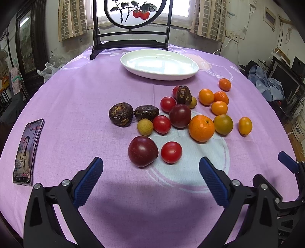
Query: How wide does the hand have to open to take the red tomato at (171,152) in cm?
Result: 3.1
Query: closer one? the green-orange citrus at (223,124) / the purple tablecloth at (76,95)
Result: green-orange citrus
